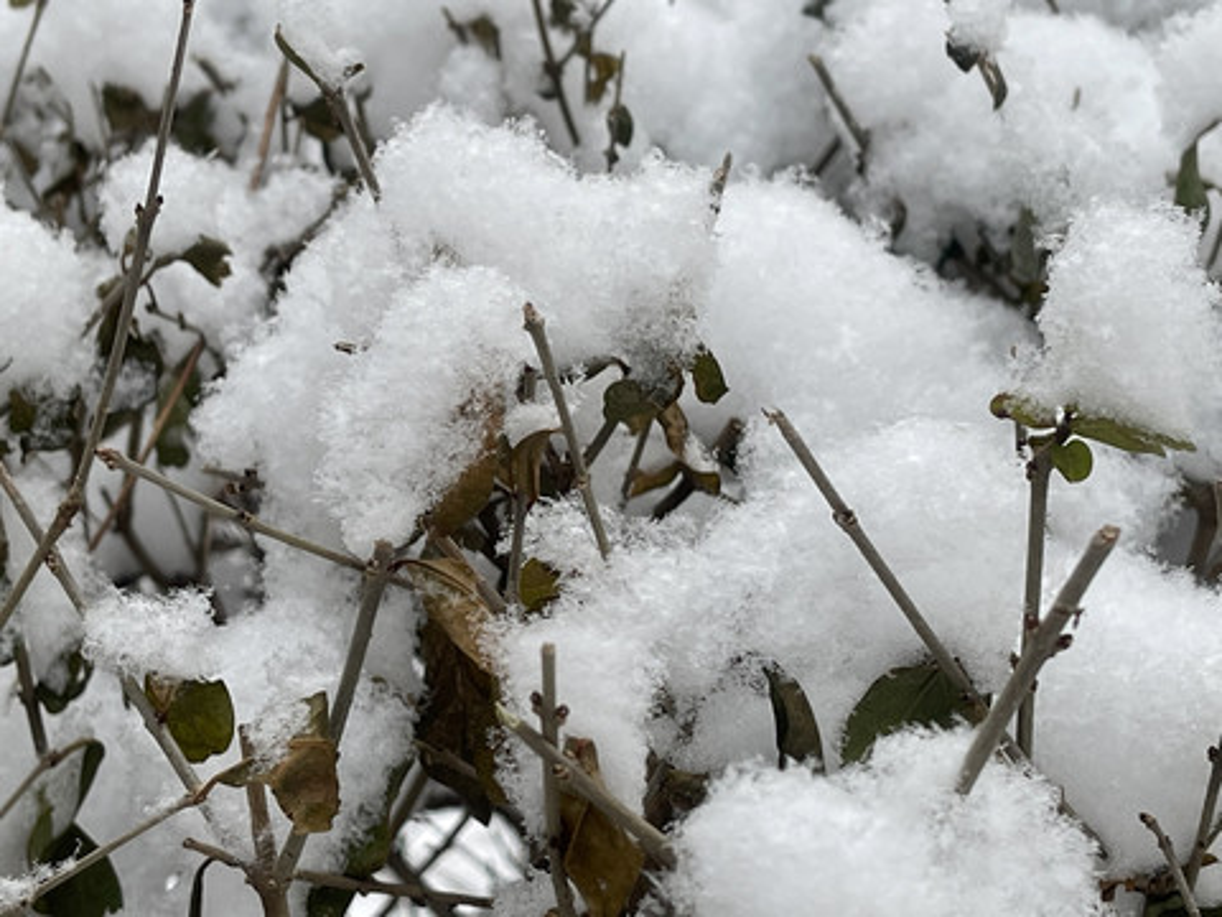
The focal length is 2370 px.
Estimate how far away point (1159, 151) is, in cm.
86.1
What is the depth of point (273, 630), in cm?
75.1
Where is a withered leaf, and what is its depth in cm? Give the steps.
Position in the image: (309, 773)
Endpoints: (301, 831), (319, 691)
Size in the image = sqrt((319 - 301)^2 + (831 - 691)^2) = 141 px
True size: about 3.8 cm
Distance from the camera = focal length * true size / size in the image = 2370 * 3.8 / 141 = 63.9 cm
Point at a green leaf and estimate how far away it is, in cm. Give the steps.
Position in the image: (902, 706)
Endpoints: (841, 737), (953, 683)
Size in the image = sqrt((953 - 841)^2 + (737 - 683)^2) = 124 px
True size: about 3.4 cm
Distance from the camera = focal length * true size / size in the image = 2370 * 3.4 / 124 = 65.0 cm
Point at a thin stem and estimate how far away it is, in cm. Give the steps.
Position in the image: (347, 681)
Endpoints: (283, 880), (388, 543)
Size in the image = sqrt((388 - 283)^2 + (880 - 543)^2) = 353 px
True size: about 9.4 cm
Distance from the camera = focal length * true size / size in the image = 2370 * 9.4 / 353 = 63.1 cm
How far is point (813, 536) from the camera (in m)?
0.686
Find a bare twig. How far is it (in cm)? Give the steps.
Position in the image: (1034, 582)
Endpoints: (1027, 755), (1039, 449)
Size in the image = sqrt((1039 - 1027)^2 + (755 - 449)^2) = 306 px
True size: about 7.9 cm
Distance from the camera = focal length * true size / size in the image = 2370 * 7.9 / 306 = 61.2 cm
